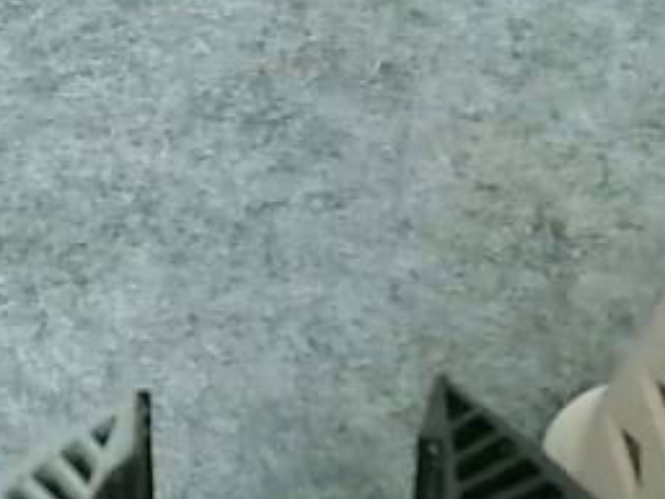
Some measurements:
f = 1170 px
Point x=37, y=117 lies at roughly 198 millimeters from the camera.
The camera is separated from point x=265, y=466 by 179 millimeters.
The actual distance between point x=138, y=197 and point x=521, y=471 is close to 96 millimeters.
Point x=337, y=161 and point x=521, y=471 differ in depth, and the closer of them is point x=521, y=471.
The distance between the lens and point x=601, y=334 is 198 millimeters.
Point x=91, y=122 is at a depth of 199 millimeters.
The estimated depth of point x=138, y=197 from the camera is 194 millimeters.
